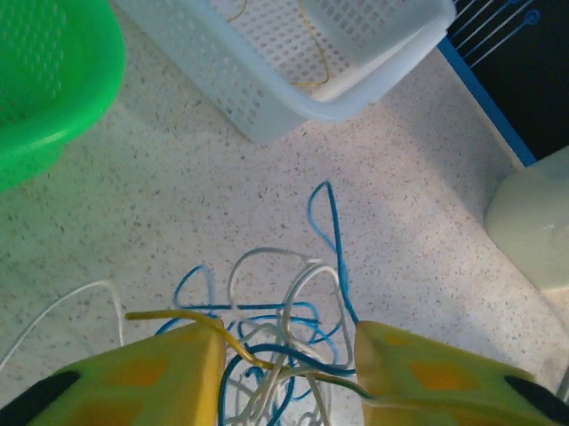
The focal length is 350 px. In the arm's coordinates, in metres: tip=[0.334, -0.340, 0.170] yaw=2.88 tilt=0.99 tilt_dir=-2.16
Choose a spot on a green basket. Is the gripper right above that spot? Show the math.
Green basket: at (62, 48)
Spot straight below the gripper: (184, 359)
Gap right in the image ≈ -0.101 m
Gap up in the image ≈ 0.156 m
Image right, in the arm's axes = (cos(yaw), sin(yaw)) = (cos(2.88), sin(2.88)) = (-0.966, 0.259)
Image up, in the arm's axes = (-sin(yaw), cos(yaw)) = (-0.259, -0.966)
Move = gap right * image right + gap up * image up = -0.101 * (-0.966, 0.259) + 0.156 * (-0.259, -0.966) = (0.057, -0.177) m
New position = tip + move = (0.334, -0.340) + (0.057, -0.177) = (0.391, -0.517) m
Distance to move = sqrt(0.057^2 + (-0.177)^2) = 0.186 m
Lined up (within 0.02 m)? 0.186 >= 0.02, so no
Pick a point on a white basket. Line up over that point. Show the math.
White basket: at (245, 61)
Spot straight below the gripper: (184, 359)
Gap right in the image ≈ -0.004 m
Gap up in the image ≈ 0.152 m
Image right, in the arm's axes = (cos(yaw), sin(yaw)) = (cos(2.88), sin(2.88)) = (-0.966, 0.259)
Image up, in the arm's axes = (-sin(yaw), cos(yaw)) = (-0.259, -0.966)
Move = gap right * image right + gap up * image up = -0.004 * (-0.966, 0.259) + 0.152 * (-0.259, -0.966) = (-0.036, -0.148) m
New position = tip + move = (0.334, -0.340) + (-0.036, -0.148) = (0.298, -0.488) m
Distance to move = sqrt((-0.036)^2 + (-0.148)^2) = 0.152 m
Lined up before the move (within 0.02 m)? 0.152 >= 0.02, so no
